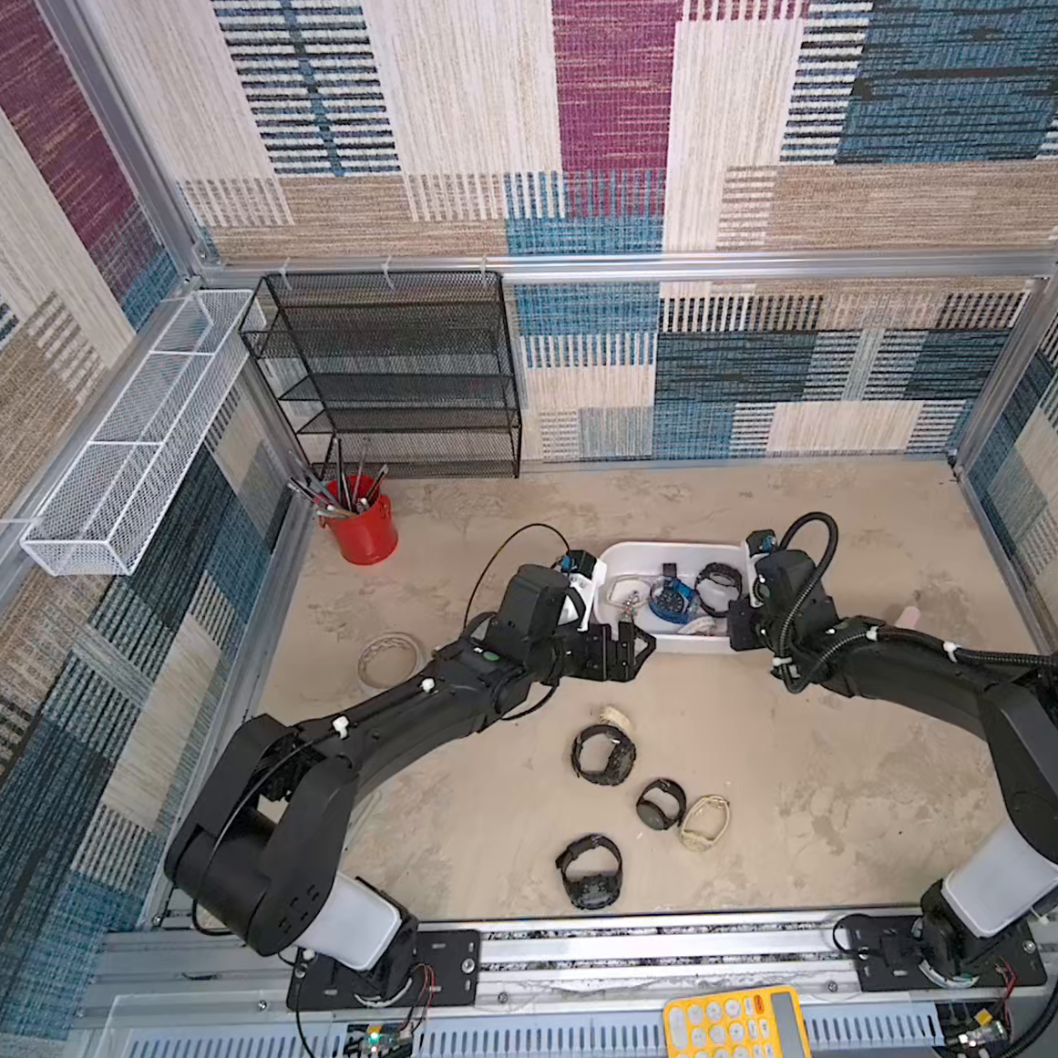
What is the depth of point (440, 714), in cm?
56.9
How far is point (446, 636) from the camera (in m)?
1.015
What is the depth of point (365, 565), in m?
1.104
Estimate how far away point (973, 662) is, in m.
0.559
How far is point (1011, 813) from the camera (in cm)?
50.9
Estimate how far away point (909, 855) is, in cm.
82.7
